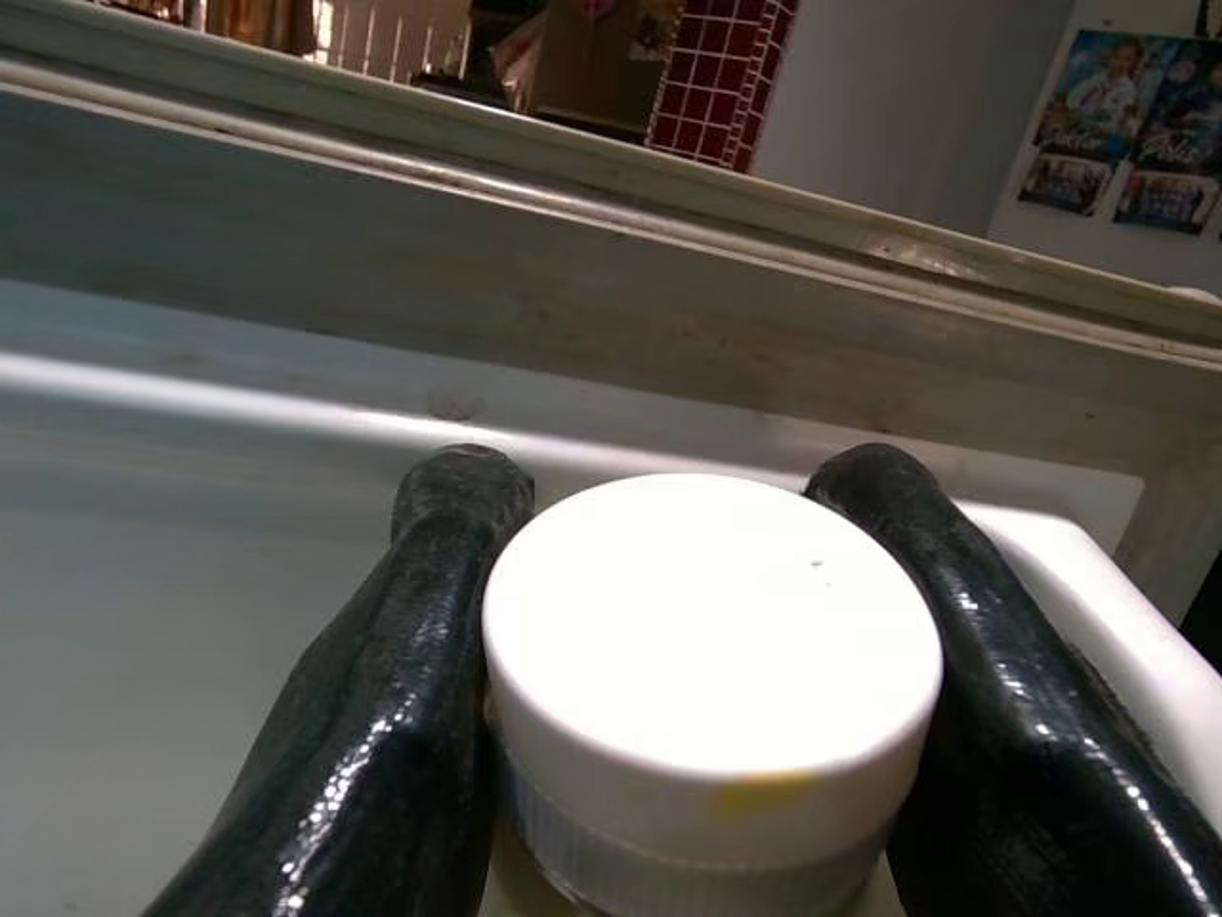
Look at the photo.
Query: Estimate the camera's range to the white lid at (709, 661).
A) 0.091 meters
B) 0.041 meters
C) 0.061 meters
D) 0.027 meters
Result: C
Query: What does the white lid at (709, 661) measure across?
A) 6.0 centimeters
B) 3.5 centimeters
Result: B
